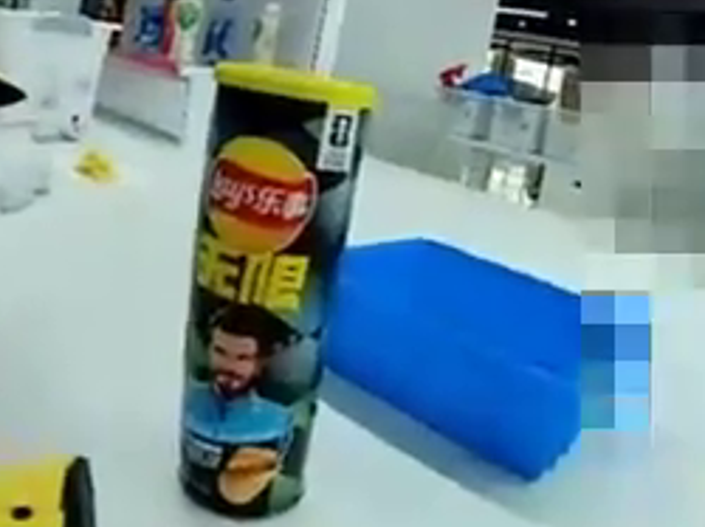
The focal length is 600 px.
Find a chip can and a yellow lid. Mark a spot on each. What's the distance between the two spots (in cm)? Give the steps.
Chip can: pixel (286, 133), depth ≈ 21.3 cm
Yellow lid: pixel (255, 77), depth ≈ 21.1 cm
Offset in the image plane ≈ 2.4 cm
Depth offset = 21.3 - 21.1 = 0.2 cm
Total distance = √(offset in the image plane² + depth offset²) = √(2.4² + 0.2²) = 2.4 cm
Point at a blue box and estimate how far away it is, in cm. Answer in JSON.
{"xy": [463, 339], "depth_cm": 34.8}
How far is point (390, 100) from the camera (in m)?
3.241
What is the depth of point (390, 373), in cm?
38.7
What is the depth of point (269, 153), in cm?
21.4
